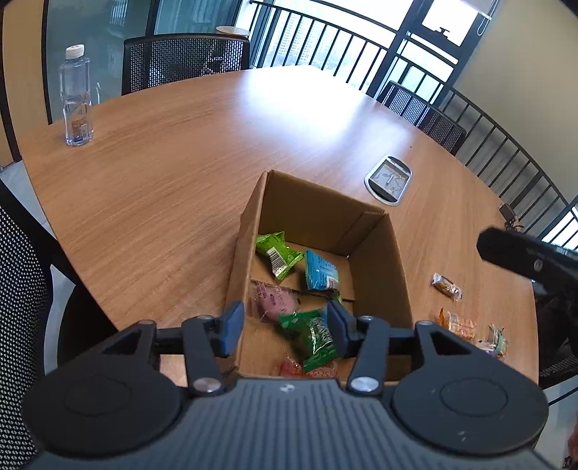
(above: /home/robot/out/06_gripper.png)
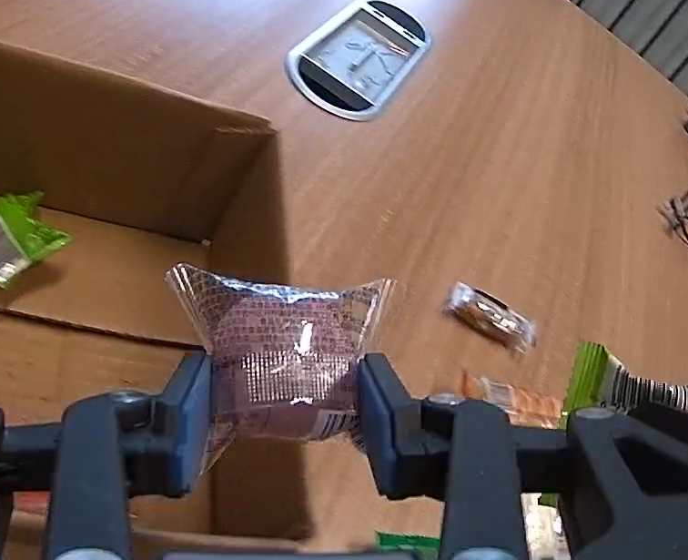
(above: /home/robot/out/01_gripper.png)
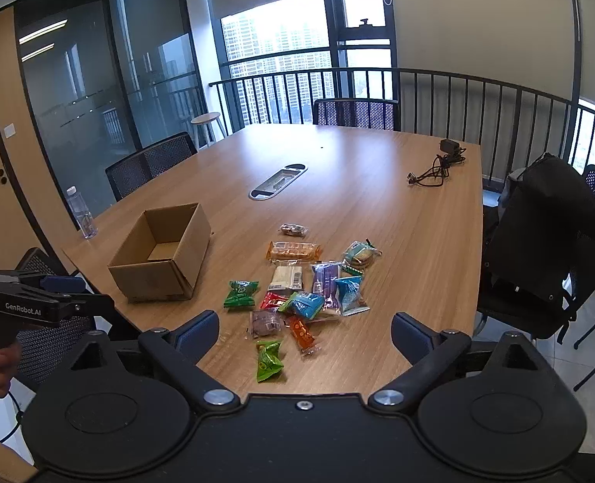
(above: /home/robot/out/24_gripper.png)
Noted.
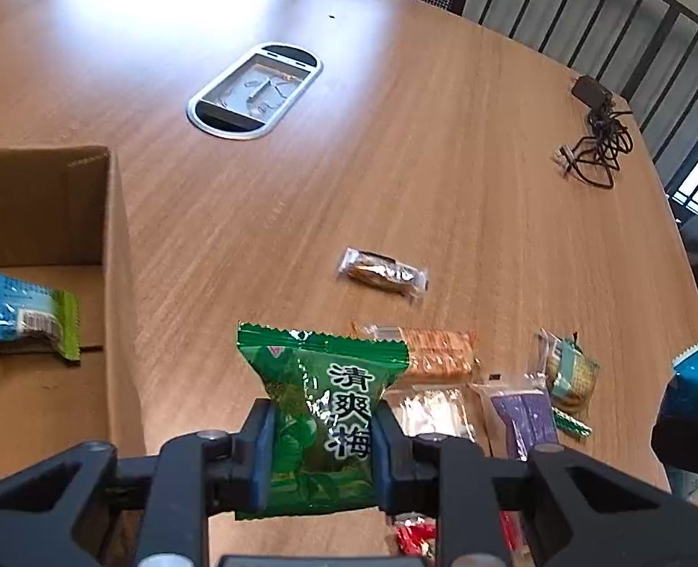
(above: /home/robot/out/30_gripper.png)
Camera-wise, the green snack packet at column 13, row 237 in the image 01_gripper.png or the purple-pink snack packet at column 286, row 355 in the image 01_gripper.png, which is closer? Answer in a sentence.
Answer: It's the purple-pink snack packet.
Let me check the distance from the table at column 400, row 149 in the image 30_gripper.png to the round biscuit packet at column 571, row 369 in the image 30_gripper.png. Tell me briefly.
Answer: About 0.30 meters apart.
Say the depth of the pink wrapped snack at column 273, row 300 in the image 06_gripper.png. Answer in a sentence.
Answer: I'd say 0.27 meters.
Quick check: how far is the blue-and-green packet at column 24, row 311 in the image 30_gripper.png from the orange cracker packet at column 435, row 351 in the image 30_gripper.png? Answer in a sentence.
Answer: They're about 0.26 meters apart.
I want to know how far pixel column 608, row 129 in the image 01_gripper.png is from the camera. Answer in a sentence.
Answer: The camera is 0.79 meters from pixel column 608, row 129 in the image 01_gripper.png.
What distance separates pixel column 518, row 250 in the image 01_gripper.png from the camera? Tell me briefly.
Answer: 0.55 meters.
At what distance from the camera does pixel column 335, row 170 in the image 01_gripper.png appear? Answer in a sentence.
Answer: It's about 0.50 meters away.
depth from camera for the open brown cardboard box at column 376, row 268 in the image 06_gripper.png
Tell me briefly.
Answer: Depth: 0.30 meters.
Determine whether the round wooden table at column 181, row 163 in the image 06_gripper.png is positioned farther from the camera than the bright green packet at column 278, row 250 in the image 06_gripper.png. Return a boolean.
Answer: True
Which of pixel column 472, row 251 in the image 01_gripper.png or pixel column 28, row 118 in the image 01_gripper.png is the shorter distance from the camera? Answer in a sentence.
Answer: The closer one is pixel column 28, row 118 in the image 01_gripper.png.
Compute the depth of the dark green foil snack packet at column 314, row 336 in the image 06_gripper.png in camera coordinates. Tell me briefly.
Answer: Approximately 0.24 meters.
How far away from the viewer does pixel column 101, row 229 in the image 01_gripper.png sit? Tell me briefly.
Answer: About 0.36 meters.
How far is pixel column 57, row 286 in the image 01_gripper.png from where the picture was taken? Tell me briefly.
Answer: Maybe 0.32 meters.
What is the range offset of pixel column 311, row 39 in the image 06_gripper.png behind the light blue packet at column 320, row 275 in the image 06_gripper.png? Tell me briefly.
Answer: Around 1.39 meters, I think.
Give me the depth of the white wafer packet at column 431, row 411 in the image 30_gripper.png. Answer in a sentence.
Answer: The depth is 0.33 meters.
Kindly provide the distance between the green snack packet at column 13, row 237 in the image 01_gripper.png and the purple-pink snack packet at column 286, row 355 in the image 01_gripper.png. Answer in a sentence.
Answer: I'd say 0.21 meters.
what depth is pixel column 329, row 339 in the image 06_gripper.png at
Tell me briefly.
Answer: Around 0.24 meters.
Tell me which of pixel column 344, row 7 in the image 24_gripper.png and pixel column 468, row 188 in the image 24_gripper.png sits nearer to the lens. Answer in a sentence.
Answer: It's pixel column 468, row 188 in the image 24_gripper.png.
